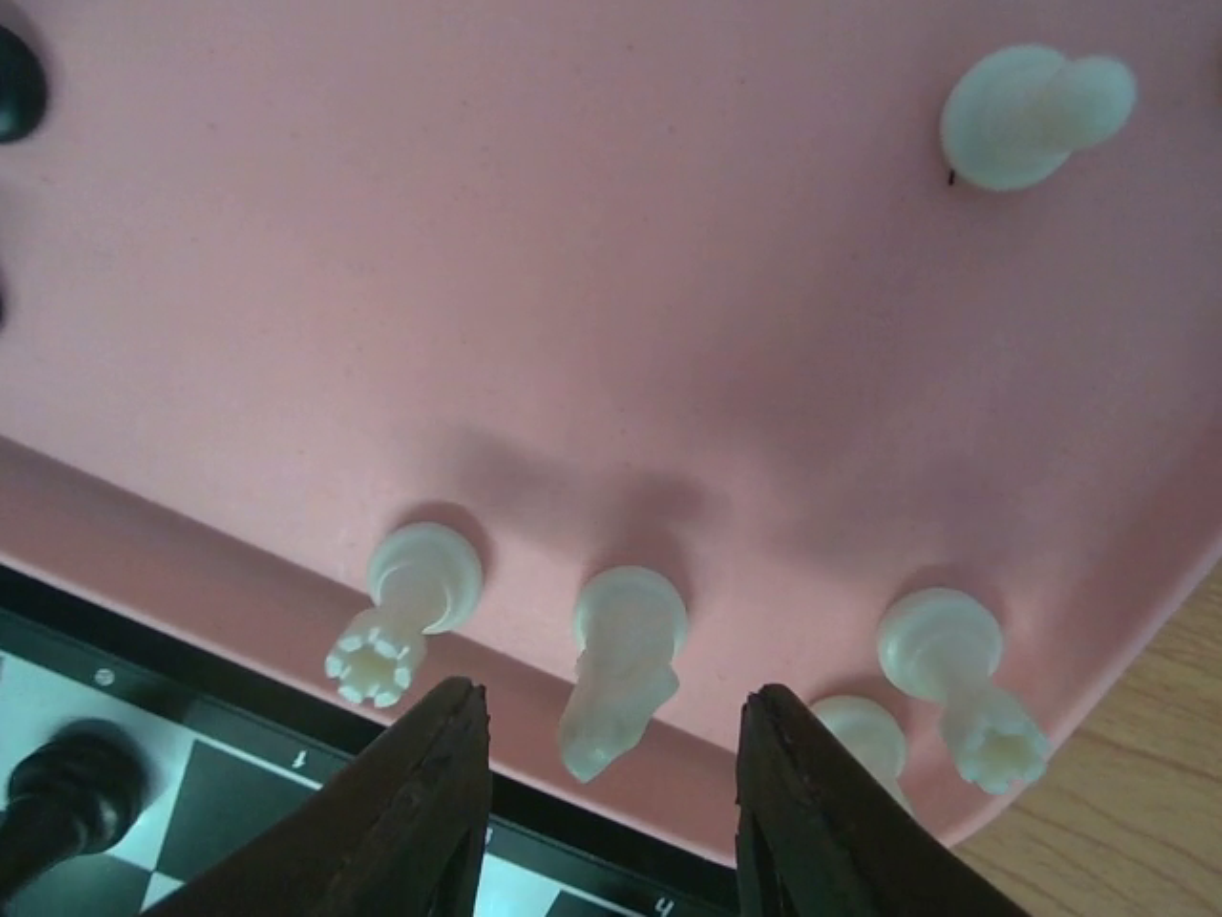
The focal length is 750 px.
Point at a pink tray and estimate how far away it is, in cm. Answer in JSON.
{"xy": [592, 285], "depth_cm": 10.2}
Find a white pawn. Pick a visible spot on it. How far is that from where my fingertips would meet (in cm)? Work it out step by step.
Where the fingertips would meet: at (620, 722), depth ≈ 9.5 cm
White pawn: at (1028, 106), depth ≈ 7.7 cm
Forward = object depth − fingertip depth = 7.7 − 9.5 = -1.8 cm
Right of the fingertips ≈ 4.2 cm
Down from the fingertips ≈ -7.1 cm
Distance = √(forward² + right² + down²) = √((-1.8)² + 4.2² + (-7.1)²) = 8.4 cm
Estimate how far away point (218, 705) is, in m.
0.113
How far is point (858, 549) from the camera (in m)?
0.111
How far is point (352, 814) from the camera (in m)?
0.060
